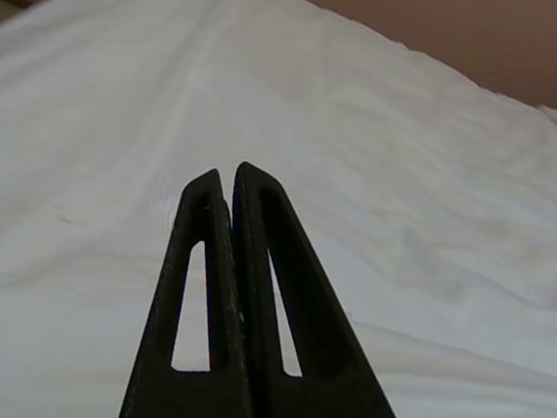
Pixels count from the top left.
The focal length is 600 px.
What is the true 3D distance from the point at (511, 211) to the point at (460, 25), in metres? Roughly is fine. 1.63 m
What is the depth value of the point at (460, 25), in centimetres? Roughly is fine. 246 cm
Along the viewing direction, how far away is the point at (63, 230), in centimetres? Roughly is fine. 44 cm
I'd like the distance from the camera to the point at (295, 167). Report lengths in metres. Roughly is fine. 0.74 m
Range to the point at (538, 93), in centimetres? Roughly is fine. 265 cm
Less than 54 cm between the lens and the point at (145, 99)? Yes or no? No
